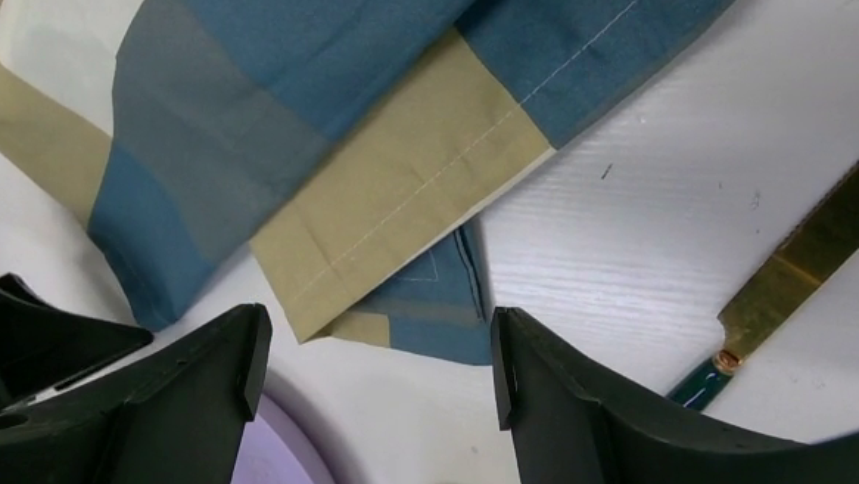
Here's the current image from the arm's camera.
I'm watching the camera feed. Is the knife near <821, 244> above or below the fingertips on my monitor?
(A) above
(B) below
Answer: (A)
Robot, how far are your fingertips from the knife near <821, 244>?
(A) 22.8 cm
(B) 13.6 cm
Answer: (B)
